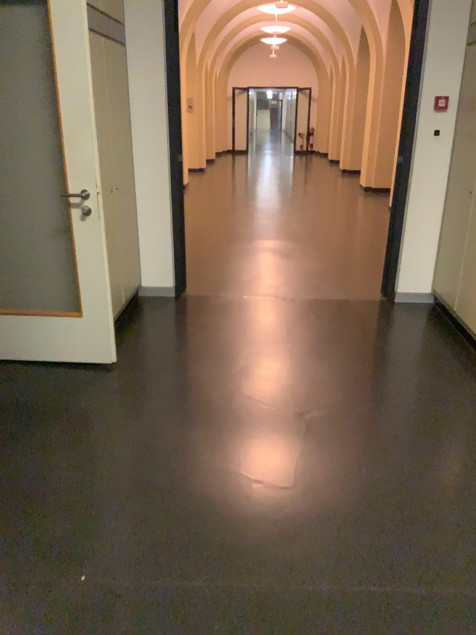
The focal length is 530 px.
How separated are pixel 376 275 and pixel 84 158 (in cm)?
294

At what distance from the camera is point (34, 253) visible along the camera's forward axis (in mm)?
3049

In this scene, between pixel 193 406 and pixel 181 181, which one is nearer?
pixel 193 406

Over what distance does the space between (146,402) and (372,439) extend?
1.14m

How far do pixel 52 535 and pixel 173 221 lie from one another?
107 inches

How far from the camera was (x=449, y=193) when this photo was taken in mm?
3902

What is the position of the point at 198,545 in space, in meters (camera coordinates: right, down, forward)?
(-0.13, 0.82, 1.84)

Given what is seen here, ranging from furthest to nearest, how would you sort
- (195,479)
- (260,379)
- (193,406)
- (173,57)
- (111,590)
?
(173,57) > (260,379) > (193,406) > (195,479) > (111,590)

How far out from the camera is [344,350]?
3365 millimetres

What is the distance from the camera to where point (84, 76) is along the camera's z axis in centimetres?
254

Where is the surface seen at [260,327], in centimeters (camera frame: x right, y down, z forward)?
(16, 12, 369)

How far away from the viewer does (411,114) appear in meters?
3.82

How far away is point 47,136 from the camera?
111 inches

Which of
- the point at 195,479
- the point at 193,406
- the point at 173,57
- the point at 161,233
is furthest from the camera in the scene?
the point at 161,233

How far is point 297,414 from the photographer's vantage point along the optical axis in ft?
8.68

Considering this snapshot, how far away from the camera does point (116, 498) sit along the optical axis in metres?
2.06

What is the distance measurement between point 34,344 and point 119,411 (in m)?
0.81

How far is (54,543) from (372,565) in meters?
1.09

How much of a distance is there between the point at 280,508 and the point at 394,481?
51cm

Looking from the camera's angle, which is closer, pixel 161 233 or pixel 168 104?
pixel 168 104

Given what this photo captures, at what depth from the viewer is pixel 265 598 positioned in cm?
165

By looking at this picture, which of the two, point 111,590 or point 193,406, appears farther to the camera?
point 193,406

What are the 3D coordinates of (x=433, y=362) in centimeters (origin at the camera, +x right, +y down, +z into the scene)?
(119, 31, 319)
